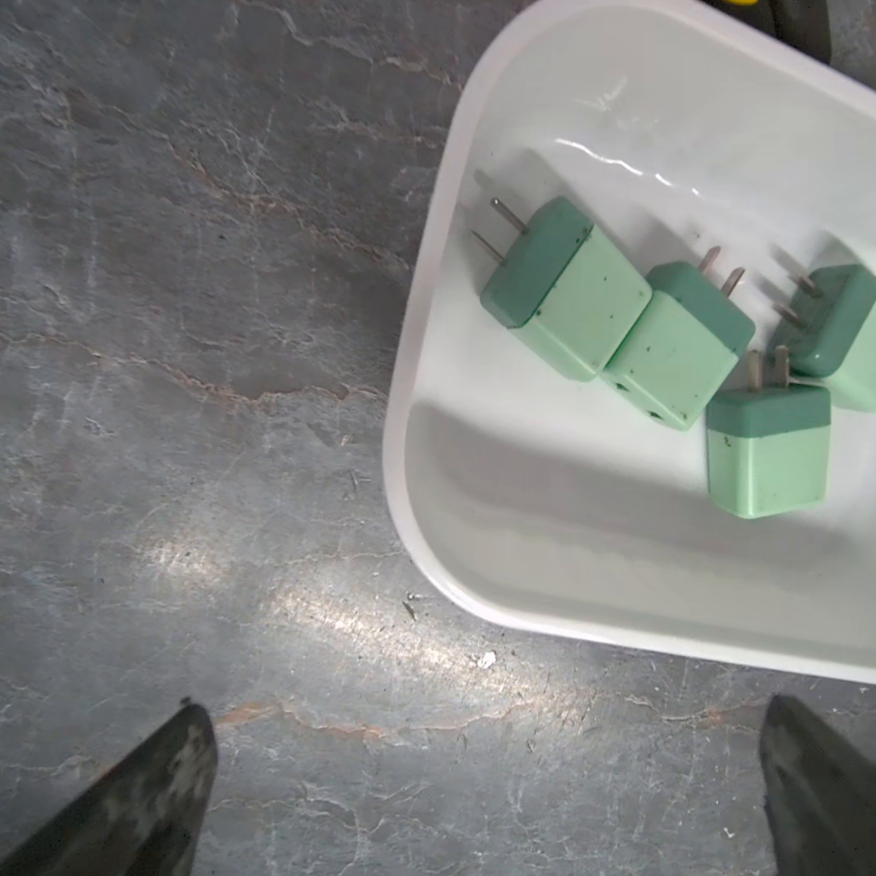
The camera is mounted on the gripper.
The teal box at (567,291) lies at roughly 180 millimetres from the camera.
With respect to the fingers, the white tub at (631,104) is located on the right.
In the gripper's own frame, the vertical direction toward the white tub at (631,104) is up.
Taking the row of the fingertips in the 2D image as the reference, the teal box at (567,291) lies above it.
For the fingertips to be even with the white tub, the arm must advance 141 millimetres.
